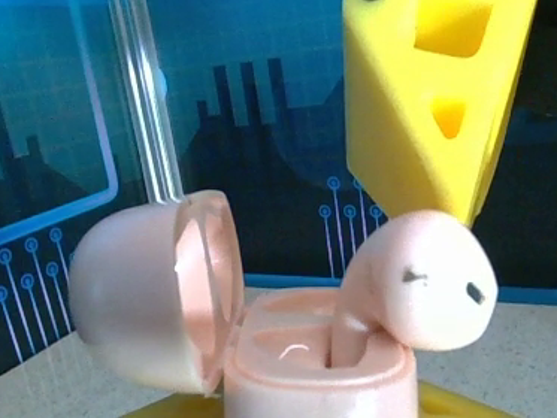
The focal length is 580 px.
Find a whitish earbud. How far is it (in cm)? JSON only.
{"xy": [421, 281], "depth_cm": 6.0}
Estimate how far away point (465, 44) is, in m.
0.085
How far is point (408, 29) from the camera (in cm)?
8.1
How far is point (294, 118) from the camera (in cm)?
77.1
